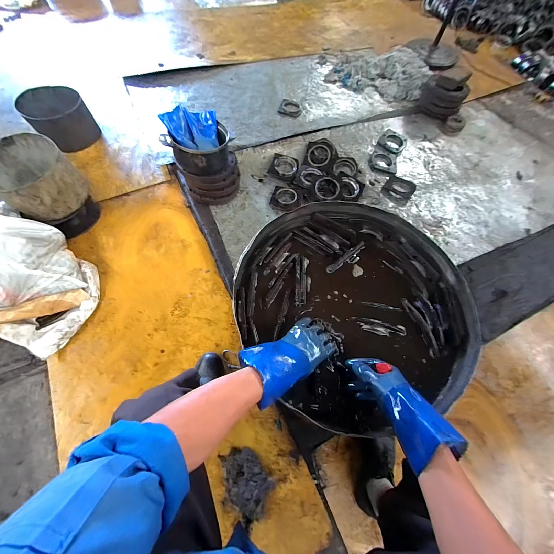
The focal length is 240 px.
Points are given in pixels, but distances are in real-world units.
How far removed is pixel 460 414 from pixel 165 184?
160.2cm

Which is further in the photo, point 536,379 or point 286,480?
point 536,379

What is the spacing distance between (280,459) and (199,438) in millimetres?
579

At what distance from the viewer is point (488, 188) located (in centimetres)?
138.7

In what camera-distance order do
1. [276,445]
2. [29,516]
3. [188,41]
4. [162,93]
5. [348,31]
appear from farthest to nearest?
[348,31]
[188,41]
[162,93]
[276,445]
[29,516]

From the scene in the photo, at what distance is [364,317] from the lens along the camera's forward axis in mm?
618

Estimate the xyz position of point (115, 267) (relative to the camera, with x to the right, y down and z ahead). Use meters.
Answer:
(-0.701, -0.040, 1.034)

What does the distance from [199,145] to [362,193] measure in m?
0.836

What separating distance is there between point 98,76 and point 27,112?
0.654 m

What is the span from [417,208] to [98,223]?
158.8 centimetres

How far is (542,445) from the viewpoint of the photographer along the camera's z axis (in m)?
0.812

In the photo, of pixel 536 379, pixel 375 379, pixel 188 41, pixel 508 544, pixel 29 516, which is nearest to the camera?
pixel 29 516

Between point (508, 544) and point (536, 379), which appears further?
point (536, 379)

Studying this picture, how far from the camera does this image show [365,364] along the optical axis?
1.634 ft

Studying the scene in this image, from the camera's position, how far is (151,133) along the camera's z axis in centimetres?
134.2

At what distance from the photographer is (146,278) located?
1.006 meters

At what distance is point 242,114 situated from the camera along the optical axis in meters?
1.476

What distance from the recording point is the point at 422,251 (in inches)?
26.85

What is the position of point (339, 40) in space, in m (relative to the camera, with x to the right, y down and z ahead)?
(0.497, -1.894, 1.909)

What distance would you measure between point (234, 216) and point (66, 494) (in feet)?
3.452

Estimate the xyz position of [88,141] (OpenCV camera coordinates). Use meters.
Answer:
(-1.026, -0.739, 1.298)

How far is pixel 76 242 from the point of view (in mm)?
1064

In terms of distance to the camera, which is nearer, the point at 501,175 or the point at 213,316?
the point at 213,316
